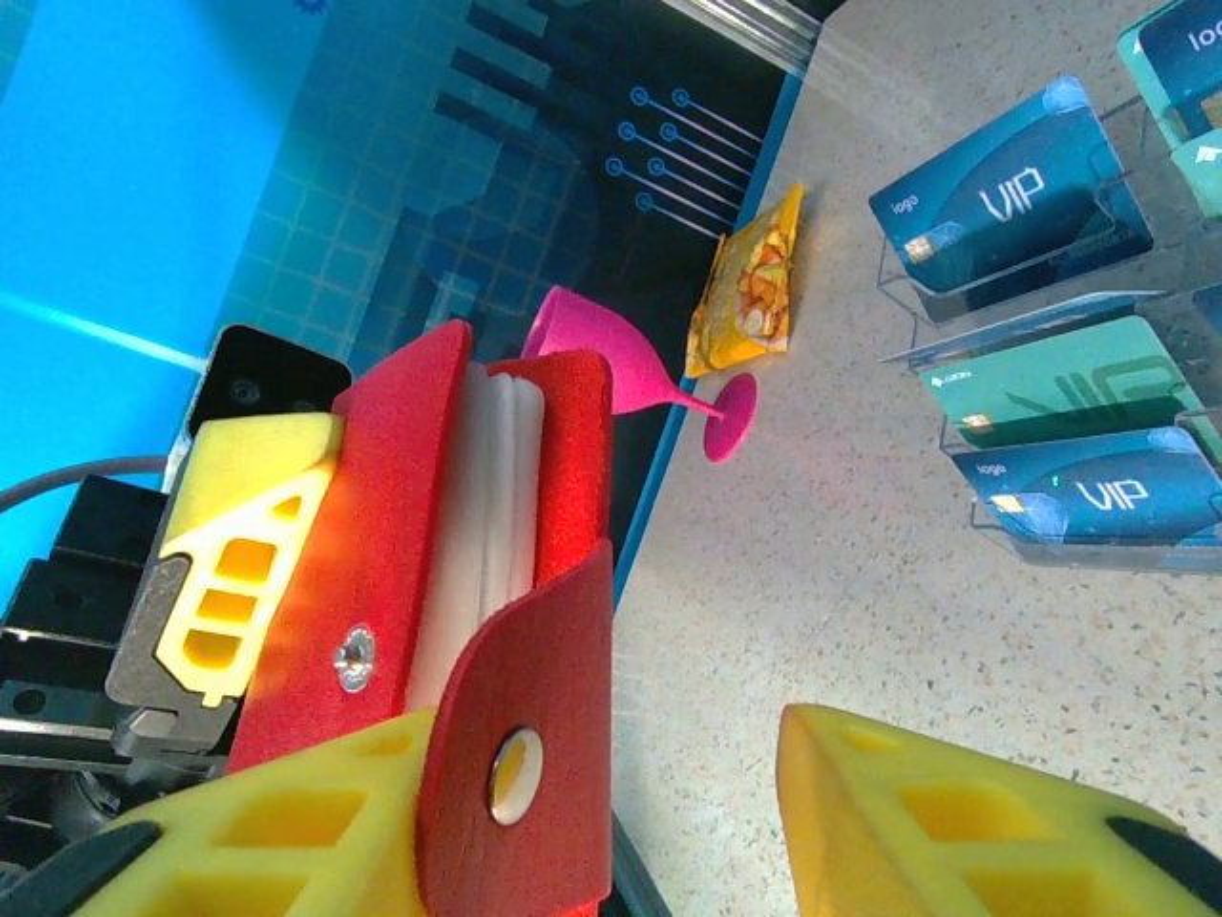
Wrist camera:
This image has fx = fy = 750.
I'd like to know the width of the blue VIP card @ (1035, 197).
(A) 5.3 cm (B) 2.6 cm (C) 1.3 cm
A
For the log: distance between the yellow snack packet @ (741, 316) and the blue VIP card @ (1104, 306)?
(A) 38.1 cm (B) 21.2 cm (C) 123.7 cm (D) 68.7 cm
A
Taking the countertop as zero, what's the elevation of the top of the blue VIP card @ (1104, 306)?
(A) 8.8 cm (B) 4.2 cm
A
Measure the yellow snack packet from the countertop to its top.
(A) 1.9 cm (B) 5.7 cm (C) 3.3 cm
C
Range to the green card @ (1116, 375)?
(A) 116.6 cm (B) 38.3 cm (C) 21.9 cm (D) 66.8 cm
C
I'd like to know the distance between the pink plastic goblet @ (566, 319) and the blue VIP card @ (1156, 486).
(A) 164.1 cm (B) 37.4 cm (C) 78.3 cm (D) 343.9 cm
B
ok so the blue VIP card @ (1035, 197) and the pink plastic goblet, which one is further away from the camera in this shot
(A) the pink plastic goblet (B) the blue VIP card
A
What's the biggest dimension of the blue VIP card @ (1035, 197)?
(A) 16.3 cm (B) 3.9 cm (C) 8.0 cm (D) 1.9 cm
C
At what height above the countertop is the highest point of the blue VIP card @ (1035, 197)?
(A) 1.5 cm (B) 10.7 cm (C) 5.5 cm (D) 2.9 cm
B
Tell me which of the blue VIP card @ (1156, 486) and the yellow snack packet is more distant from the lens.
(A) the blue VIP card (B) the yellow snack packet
B
